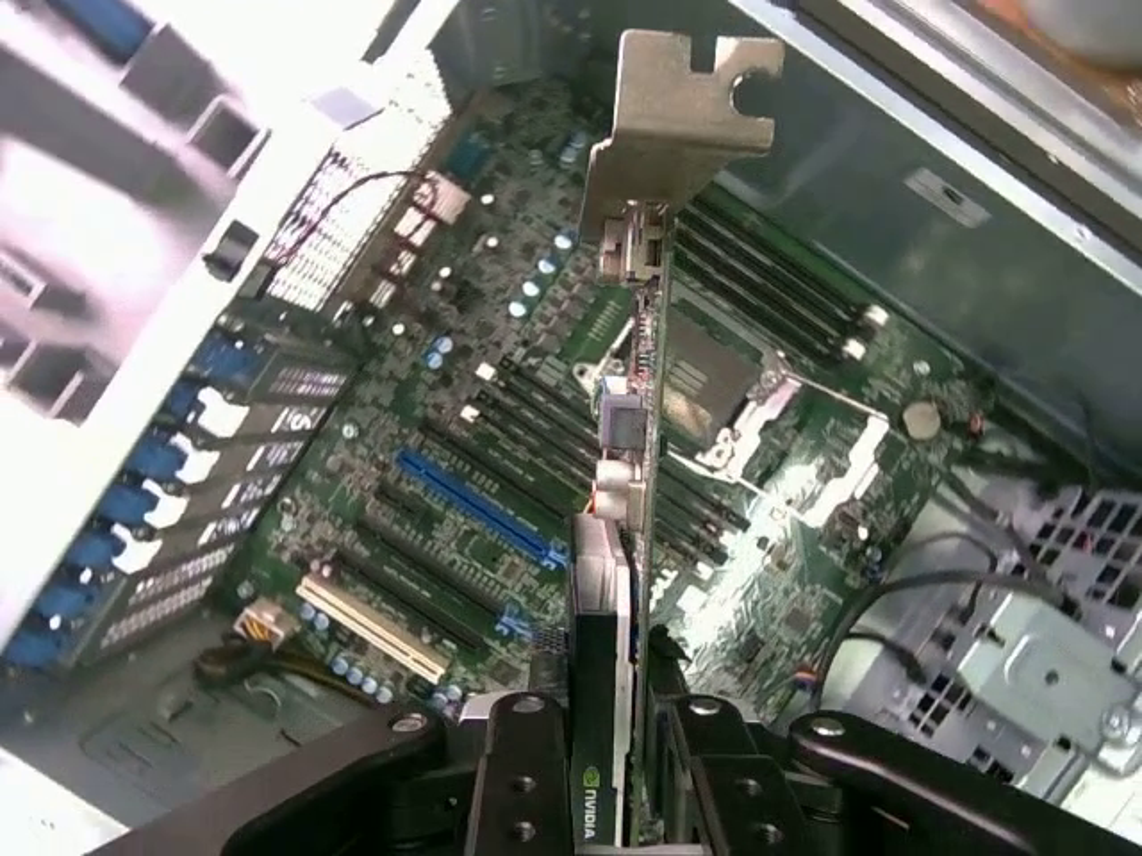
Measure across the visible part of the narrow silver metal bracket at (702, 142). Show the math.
Real span ≈ 2.3 cm
Edges: (613, 131), (765, 150)
Apparent span = sqrt((765 - 613)^2 + (150 - 131)^2) = 153 px
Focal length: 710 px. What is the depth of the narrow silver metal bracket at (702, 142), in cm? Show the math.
Distance from the camera = focal length * real span / apparent span = 710 * 2.3 / 153 = 10.7 cm
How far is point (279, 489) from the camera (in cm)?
36.4
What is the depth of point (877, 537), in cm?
36.9
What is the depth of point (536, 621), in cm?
36.6
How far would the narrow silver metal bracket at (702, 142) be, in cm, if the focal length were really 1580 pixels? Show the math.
Distance from the camera = focal length * real span / apparent span = 1580 * 2.3 / 153 = 23.8 cm
